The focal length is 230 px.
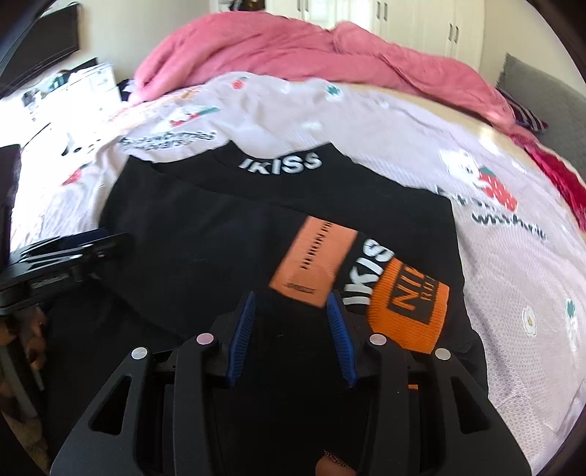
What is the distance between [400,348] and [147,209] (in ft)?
0.75

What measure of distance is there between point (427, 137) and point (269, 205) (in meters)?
0.36

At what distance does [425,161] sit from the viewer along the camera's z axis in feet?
0.94

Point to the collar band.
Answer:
(279, 163)

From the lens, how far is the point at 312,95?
450 mm

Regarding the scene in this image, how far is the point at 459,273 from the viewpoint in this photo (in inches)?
5.85

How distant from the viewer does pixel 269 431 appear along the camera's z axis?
0.298 feet

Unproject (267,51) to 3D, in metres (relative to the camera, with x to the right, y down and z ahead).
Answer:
(-0.097, -0.758, 0.662)

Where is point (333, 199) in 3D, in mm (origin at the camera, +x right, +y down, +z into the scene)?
(41, -40, 213)

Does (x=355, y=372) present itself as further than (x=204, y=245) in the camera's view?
No

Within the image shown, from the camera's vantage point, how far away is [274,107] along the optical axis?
38.6cm

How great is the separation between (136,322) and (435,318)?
208 mm

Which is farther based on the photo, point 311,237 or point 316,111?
point 316,111

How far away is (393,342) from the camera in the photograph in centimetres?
7.3

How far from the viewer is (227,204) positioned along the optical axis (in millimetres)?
203

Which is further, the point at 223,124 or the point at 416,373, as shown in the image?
the point at 223,124

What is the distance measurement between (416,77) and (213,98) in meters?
0.78

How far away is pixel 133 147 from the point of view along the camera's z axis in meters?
0.33
